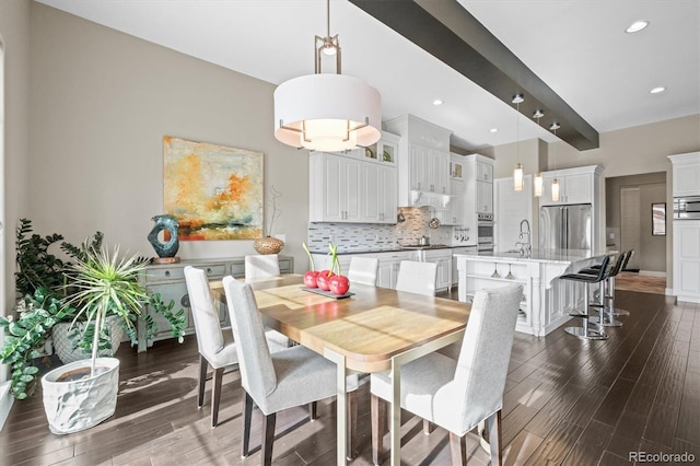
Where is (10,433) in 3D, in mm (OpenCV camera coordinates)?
(-1906, 1127, 1877)

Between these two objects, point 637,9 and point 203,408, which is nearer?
point 203,408

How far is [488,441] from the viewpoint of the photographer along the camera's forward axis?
1777 mm

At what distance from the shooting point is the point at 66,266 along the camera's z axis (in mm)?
2795

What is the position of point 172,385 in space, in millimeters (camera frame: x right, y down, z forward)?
(-1312, 1127, 2469)

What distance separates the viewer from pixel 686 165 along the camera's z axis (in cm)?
524

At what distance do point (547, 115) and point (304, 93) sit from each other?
14.0ft

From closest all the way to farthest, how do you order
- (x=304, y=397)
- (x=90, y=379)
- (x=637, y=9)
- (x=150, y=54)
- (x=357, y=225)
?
(x=304, y=397)
(x=90, y=379)
(x=637, y=9)
(x=150, y=54)
(x=357, y=225)

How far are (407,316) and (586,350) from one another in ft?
8.31

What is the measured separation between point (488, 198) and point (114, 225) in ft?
21.7

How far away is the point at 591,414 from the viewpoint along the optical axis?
2.09 meters

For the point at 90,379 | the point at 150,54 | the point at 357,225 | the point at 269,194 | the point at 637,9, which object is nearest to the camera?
the point at 90,379

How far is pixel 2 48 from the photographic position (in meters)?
2.12

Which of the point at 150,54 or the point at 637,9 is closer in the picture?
the point at 637,9

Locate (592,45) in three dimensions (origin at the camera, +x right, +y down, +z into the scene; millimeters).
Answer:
(2445, -1893, 3375)

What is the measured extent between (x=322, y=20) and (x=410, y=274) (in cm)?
237

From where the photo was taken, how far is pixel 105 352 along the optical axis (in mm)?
2416

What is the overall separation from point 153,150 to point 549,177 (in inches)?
271

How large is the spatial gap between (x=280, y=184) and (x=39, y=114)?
237 centimetres

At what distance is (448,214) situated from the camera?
6594 mm

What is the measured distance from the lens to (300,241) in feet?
15.2

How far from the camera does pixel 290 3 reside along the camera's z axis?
2.78 m
